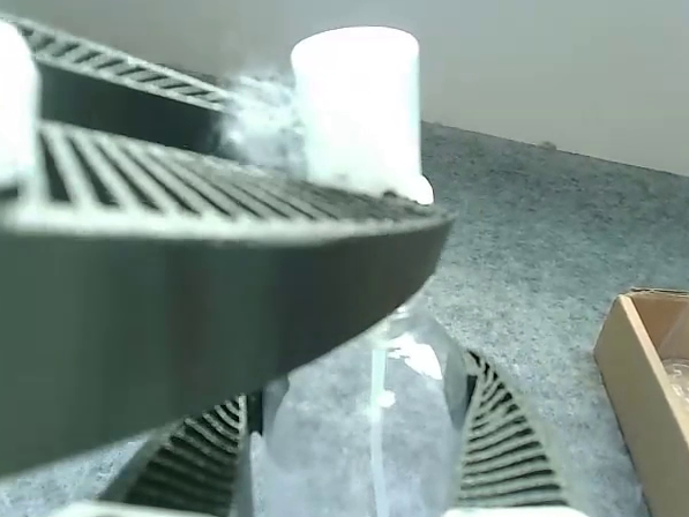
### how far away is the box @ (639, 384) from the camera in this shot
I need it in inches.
8.3

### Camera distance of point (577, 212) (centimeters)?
35.4

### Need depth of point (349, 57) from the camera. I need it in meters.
0.069

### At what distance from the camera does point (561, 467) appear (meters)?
0.083

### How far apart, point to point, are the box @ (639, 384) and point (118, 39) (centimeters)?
55.2

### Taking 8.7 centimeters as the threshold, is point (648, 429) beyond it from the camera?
yes

